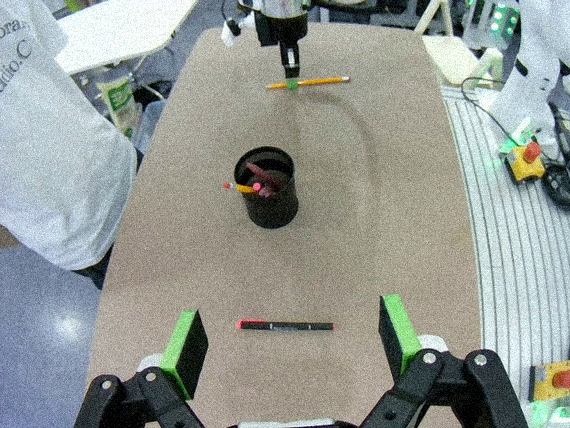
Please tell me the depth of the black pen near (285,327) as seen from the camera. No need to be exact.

Around 425 millimeters.

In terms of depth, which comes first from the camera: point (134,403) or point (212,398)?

Point (134,403).

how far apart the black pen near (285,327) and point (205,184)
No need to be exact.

Around 282 millimeters.

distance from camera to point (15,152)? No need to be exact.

Around 383 millimeters.

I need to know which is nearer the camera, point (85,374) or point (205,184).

Point (205,184).

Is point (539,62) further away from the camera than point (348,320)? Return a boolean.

True

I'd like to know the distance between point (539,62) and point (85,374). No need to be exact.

Around 2090 millimeters.

